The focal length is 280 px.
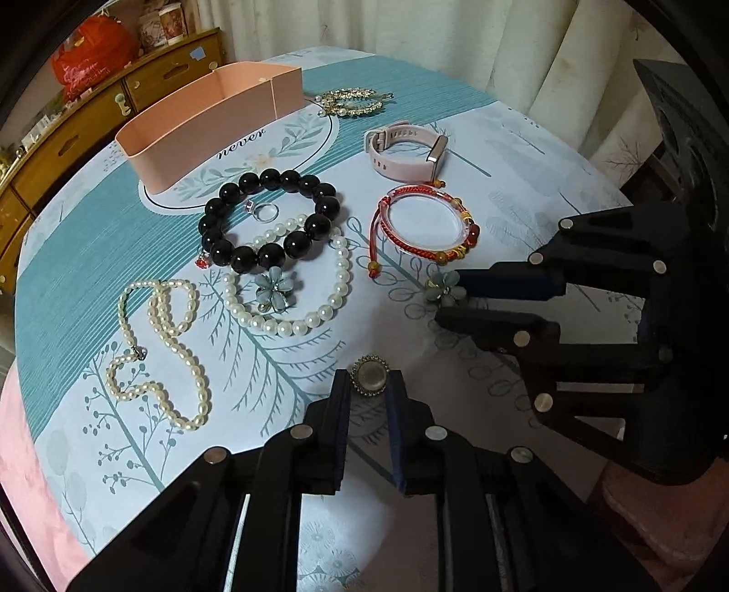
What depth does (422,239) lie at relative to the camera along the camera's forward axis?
166mm

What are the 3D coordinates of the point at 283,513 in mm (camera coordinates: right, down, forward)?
(-17, 44, 47)

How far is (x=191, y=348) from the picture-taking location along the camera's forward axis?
131 mm

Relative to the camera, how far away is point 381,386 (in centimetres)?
12.9

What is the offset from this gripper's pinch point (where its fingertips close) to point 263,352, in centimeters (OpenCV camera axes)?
(-5.0, -1.3, 0.3)

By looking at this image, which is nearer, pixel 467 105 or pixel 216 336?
pixel 216 336

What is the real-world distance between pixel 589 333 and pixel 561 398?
0.115 metres

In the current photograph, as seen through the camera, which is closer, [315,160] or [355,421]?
[355,421]

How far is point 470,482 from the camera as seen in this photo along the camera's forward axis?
5.7cm

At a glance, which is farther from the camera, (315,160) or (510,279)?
(315,160)

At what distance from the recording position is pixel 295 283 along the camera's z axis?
5.87 inches

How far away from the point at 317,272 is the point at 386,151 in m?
0.127

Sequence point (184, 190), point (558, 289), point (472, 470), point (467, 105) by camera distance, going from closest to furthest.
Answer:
point (472, 470) < point (558, 289) < point (184, 190) < point (467, 105)

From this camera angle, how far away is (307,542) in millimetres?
97

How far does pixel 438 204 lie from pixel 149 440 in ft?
0.766

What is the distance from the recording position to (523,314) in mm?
103

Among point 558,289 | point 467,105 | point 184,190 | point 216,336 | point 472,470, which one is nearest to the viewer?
point 472,470

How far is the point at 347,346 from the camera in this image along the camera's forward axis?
137mm

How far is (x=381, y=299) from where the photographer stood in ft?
0.486

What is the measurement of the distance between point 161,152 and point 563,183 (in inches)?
14.56

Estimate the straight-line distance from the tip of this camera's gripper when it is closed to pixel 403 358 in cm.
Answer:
2.3

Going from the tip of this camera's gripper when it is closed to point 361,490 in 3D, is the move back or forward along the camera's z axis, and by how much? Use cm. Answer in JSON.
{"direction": "back", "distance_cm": 2.1}

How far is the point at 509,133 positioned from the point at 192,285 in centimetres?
34.1

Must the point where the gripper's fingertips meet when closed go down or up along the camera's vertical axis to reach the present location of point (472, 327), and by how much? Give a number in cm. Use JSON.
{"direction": "up", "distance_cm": 2.6}

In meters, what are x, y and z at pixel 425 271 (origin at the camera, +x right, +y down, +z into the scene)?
(0.036, -0.022, 0.157)

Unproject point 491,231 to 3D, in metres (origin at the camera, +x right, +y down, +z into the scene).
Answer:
(0.088, -0.054, 0.174)

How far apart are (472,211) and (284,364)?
0.157 m
